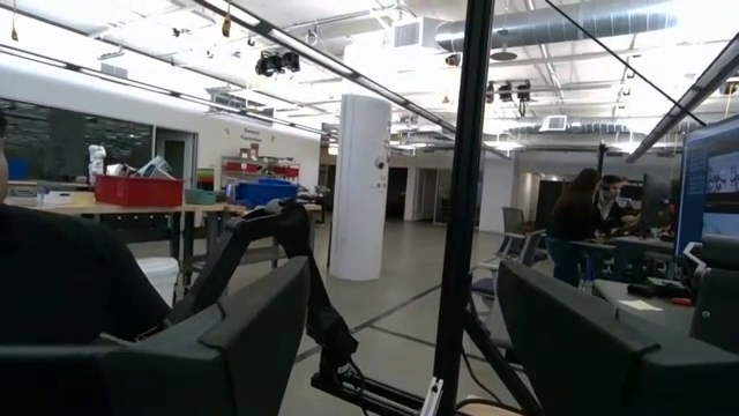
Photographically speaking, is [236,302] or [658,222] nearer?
[236,302]

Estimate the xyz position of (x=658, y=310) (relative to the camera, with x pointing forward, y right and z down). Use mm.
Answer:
(1000, 781, 272)

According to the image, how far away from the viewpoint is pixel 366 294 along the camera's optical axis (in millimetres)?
4190

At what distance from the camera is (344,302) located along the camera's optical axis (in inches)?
153.33

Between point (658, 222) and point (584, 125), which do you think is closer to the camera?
point (658, 222)

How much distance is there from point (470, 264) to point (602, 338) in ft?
1.897

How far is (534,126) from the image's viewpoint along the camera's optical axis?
528.6 centimetres

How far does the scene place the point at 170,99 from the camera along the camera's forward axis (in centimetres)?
523.0

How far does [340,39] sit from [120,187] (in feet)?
9.103

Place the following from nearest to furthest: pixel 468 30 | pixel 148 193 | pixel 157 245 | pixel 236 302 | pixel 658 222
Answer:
1. pixel 236 302
2. pixel 468 30
3. pixel 148 193
4. pixel 658 222
5. pixel 157 245

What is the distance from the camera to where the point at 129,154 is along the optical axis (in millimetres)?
5094

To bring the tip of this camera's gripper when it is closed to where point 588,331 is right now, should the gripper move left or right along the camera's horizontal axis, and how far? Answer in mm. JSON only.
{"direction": "right", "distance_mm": 30}

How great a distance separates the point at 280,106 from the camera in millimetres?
5571

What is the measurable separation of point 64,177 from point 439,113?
500.4 centimetres

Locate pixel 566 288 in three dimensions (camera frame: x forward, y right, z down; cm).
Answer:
(8.4, 4.4, 1.8)

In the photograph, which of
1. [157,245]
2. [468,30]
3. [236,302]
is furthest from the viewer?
[157,245]

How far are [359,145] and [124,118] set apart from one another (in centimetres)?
326.1

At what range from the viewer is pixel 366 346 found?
9.594 ft

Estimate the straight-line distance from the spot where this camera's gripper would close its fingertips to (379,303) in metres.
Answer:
3.922

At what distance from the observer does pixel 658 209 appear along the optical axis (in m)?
2.939

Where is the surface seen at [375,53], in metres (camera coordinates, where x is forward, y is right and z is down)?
(4.030, 0.067, -1.679)

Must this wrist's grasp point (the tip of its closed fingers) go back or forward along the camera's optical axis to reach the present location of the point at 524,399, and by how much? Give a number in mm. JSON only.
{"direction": "forward", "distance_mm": 460}

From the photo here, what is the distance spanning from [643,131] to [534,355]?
6272 mm

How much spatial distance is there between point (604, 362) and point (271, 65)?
17.876ft

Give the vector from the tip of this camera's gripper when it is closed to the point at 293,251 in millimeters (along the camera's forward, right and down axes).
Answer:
(637, -161, 65)

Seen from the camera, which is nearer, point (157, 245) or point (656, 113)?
point (157, 245)

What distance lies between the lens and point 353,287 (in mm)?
4409
